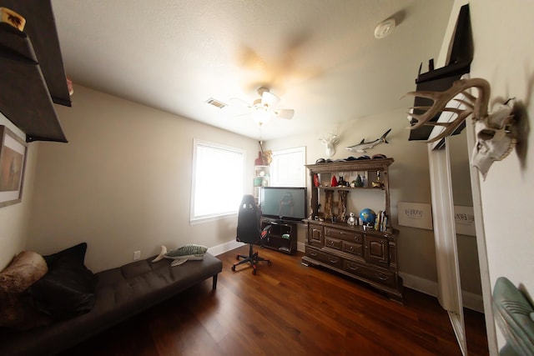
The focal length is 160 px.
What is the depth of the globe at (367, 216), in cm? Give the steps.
Edges: (359, 216), (376, 216)
Real size ≈ 26.4 cm
Apparent size = 376 - 359 = 17 px
Depth = focal length · real size / apparent size = 160 · 26.4 / 17 = 248.5 cm
